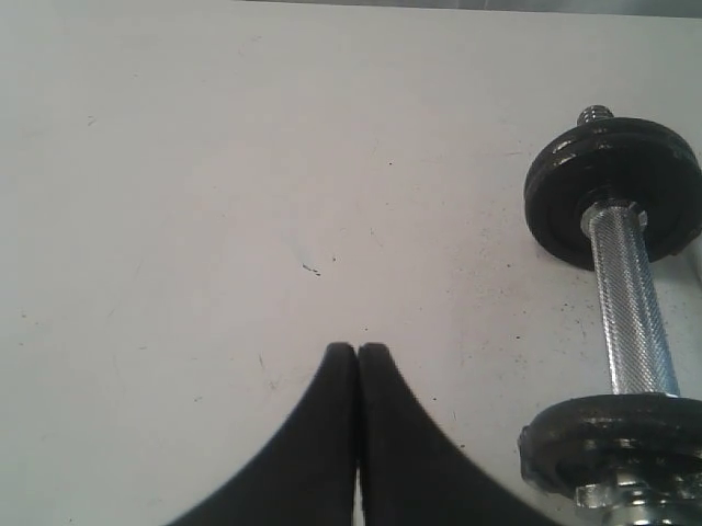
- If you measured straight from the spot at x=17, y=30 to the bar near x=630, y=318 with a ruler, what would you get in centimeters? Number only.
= 63.3
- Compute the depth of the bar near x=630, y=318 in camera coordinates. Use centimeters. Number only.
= 23.7
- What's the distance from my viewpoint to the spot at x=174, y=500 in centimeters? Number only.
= 22.3
